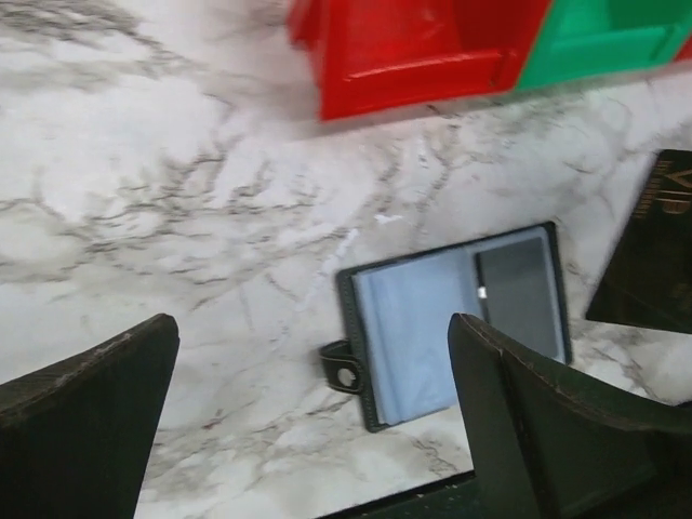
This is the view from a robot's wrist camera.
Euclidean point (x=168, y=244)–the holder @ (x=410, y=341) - 0.152 m
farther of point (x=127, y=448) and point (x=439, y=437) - point (x=439, y=437)
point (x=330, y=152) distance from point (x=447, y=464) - 0.216 m
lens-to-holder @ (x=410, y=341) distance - 0.288 m
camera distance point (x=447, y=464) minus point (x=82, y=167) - 0.073 m
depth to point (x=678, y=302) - 0.200 m
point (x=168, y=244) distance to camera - 0.251 m
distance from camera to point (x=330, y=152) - 0.276 m
